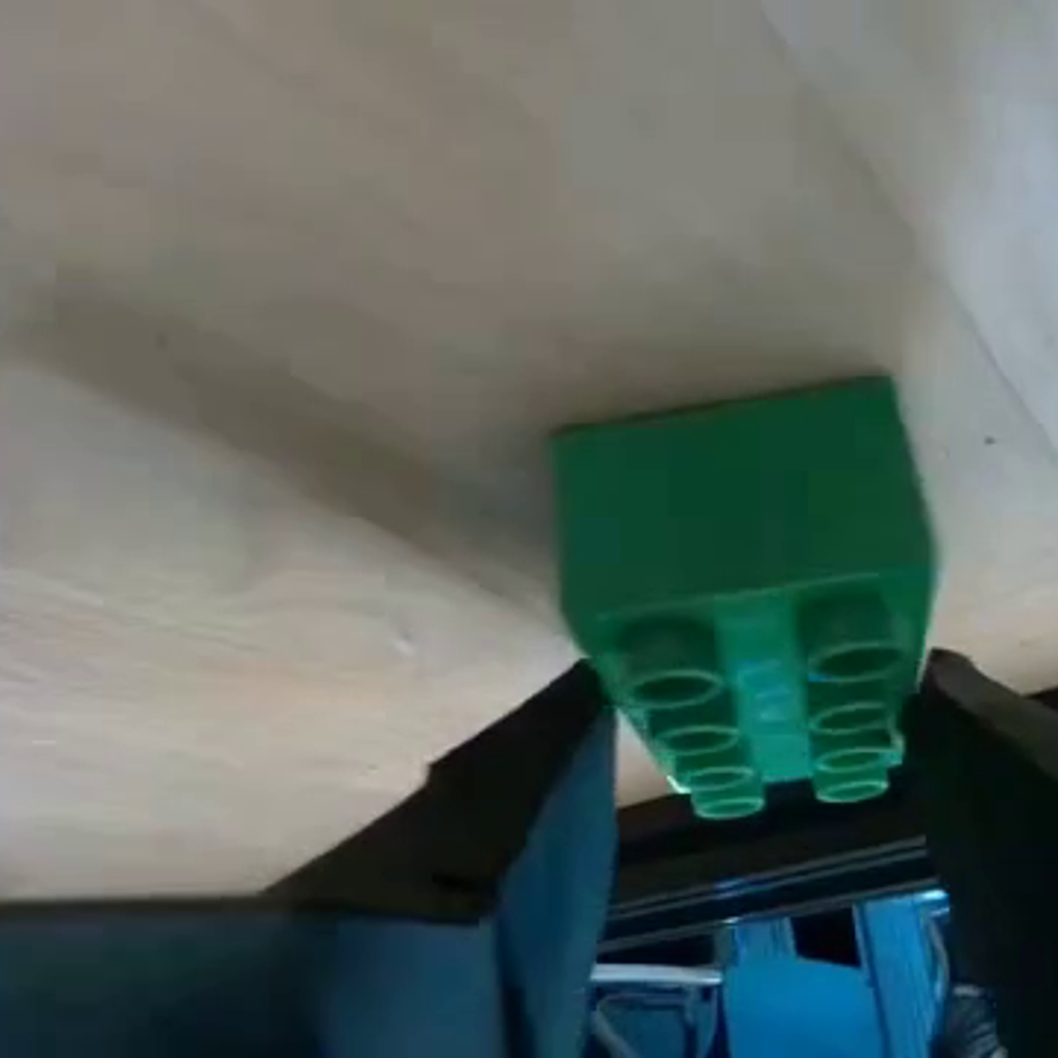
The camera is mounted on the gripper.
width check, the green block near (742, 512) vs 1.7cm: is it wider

Yes.

